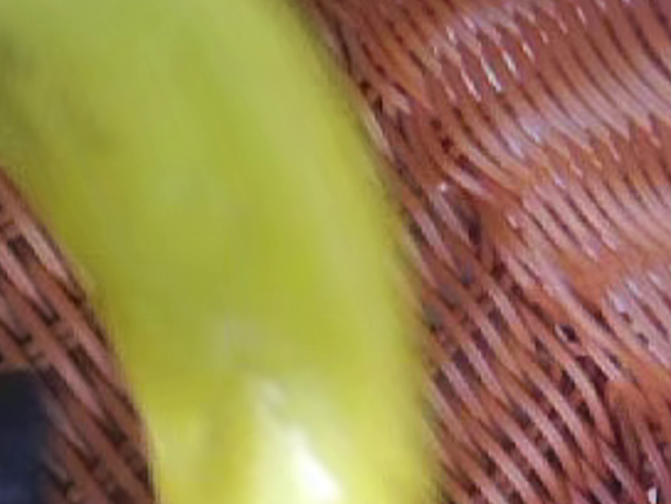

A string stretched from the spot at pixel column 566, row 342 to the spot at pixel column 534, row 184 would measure 3.8 cm.
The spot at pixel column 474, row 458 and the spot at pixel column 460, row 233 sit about 4.2 cm from each other.
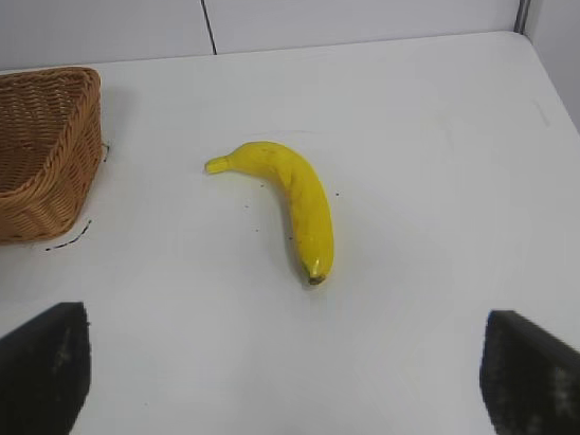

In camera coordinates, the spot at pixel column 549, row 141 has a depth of 53.2 cm.
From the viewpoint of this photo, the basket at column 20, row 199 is 42.4 cm away.
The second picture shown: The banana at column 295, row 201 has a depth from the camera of 46.9 cm.
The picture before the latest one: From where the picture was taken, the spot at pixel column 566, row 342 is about 24.1 cm away.
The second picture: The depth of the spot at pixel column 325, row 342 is 40.0 cm.
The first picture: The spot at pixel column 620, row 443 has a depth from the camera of 24.7 cm.
